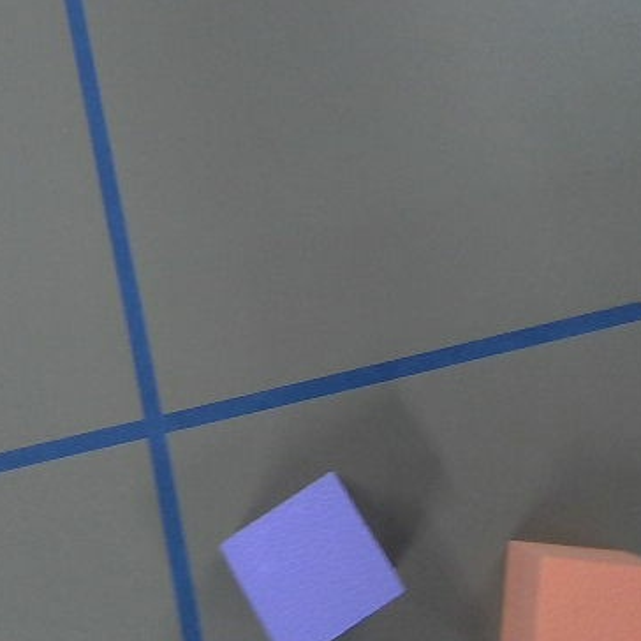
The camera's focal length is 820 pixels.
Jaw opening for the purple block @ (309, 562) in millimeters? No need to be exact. Approximately 60 mm.
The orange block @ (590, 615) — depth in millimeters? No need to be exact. Approximately 347 mm.
